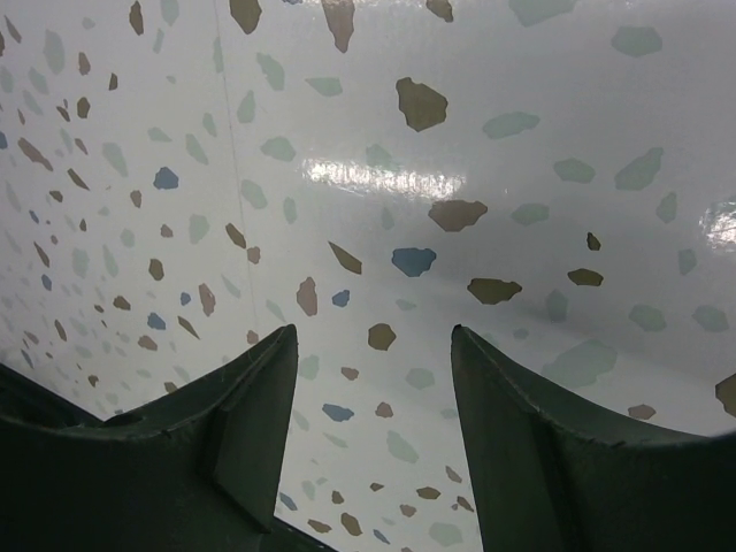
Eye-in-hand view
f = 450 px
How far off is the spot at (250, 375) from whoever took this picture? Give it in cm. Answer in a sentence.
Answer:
Measured from the camera, the spot at (250, 375) is 10 cm away.
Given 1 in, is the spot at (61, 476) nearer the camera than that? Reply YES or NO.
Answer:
NO
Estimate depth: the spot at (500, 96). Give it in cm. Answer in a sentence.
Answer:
In camera coordinates, the spot at (500, 96) has a depth of 14 cm.
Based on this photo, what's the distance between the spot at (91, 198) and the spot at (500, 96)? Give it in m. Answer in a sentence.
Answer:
Going straight from the spot at (91, 198) to the spot at (500, 96) covers 0.24 m.
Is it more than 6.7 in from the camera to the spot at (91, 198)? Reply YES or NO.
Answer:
YES
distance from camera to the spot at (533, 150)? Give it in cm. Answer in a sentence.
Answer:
The range from the camera to the spot at (533, 150) is 14 cm.
